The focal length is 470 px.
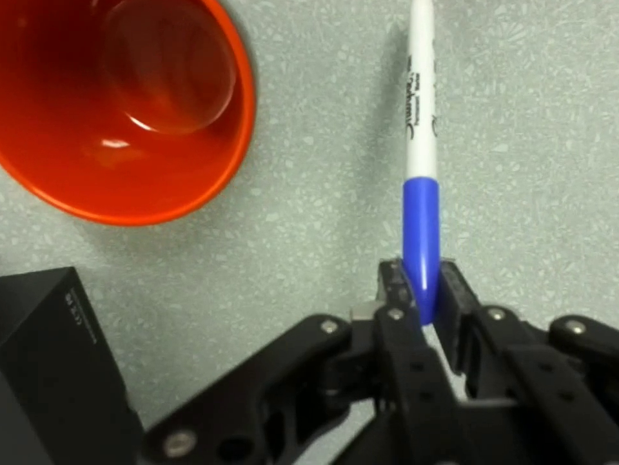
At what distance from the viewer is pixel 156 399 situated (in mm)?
312

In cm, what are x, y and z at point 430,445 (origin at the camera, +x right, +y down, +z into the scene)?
(1.9, 3.4, 7.4)

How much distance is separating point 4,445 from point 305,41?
0.23 meters

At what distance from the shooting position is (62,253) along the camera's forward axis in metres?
0.27

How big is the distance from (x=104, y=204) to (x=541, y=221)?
0.22 m

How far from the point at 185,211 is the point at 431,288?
3.50 inches

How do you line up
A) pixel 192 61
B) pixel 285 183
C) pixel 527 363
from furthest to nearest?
pixel 285 183, pixel 192 61, pixel 527 363

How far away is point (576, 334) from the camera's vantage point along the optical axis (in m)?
0.11

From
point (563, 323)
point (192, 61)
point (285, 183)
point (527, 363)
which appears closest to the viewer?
point (527, 363)

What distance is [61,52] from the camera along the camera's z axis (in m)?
0.20

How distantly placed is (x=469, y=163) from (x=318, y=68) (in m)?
0.09

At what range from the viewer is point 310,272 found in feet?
0.89

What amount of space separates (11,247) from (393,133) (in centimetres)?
21.4

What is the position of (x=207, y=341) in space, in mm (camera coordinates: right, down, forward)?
(-62, 67, 292)

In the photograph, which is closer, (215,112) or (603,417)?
(603,417)

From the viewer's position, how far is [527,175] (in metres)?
0.25

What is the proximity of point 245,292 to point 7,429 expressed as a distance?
0.13m

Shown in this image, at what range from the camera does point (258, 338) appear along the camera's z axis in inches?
11.46

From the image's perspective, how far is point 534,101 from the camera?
0.23 m

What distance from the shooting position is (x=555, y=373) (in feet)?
0.31

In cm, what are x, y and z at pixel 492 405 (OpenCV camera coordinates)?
(3.7, 3.5, 9.5)

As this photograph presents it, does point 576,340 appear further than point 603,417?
Yes
